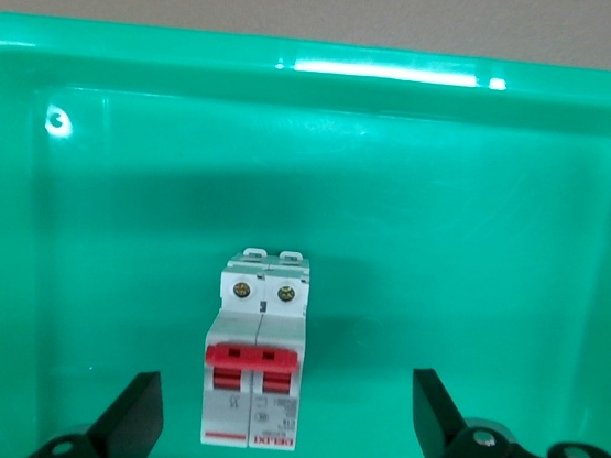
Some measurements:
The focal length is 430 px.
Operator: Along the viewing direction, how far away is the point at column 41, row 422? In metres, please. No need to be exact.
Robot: 0.23
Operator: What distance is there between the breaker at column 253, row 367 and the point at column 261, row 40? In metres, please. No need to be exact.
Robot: 0.12
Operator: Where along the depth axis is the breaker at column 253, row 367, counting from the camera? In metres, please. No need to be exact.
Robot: 0.15
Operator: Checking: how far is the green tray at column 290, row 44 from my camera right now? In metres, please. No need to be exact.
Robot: 0.16
